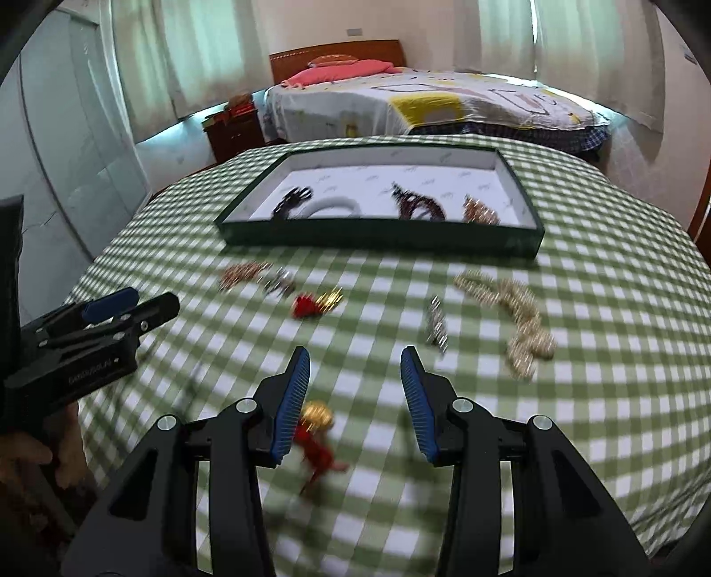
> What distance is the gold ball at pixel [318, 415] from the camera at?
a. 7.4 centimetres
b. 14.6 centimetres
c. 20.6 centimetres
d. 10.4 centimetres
b
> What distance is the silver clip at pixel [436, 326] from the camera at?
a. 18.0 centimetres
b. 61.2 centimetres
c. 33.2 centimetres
a
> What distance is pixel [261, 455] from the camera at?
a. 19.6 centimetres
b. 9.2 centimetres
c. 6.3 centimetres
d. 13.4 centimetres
c
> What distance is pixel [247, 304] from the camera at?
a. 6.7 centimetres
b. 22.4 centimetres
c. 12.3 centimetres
b
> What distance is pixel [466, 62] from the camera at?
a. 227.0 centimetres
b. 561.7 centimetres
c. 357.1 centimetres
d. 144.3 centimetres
d
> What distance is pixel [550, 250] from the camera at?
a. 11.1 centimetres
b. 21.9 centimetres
b
